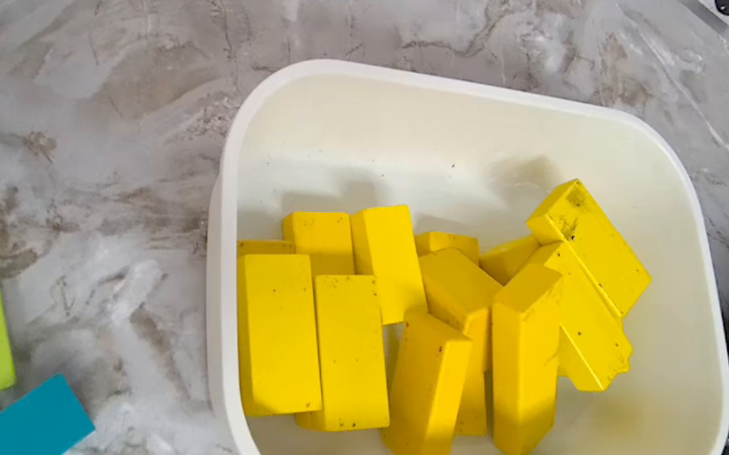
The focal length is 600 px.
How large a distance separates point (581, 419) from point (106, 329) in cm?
24.0

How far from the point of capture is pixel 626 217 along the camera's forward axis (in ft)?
1.113

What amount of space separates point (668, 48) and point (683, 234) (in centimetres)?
18.2

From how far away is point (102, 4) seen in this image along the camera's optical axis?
25.5cm

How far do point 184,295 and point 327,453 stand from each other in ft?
0.290

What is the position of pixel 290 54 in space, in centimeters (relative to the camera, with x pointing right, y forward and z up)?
(-3.9, 29.9, 8.1)

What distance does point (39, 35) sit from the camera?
238 millimetres

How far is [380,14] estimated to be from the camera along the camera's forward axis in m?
0.332

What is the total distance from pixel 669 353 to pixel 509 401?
0.307 feet

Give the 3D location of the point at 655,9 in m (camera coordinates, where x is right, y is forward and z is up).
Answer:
(0.191, 0.453, 0.139)

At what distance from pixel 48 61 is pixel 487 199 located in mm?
228

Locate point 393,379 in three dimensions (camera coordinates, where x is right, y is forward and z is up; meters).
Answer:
(0.010, 0.277, -0.065)

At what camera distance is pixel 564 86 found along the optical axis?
1.283 feet

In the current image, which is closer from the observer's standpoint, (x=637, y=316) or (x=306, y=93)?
(x=306, y=93)

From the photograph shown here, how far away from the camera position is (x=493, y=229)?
335mm

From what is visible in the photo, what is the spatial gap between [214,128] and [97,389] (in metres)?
0.119

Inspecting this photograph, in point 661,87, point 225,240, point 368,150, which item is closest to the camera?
point 225,240

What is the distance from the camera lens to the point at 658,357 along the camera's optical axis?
0.325 metres

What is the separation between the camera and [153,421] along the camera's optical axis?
23.3cm

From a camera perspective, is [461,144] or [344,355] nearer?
[344,355]

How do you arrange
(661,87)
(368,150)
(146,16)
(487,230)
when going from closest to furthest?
(146,16) < (368,150) < (487,230) < (661,87)

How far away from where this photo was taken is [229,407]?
0.609 feet

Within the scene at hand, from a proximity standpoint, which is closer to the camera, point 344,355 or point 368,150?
point 344,355
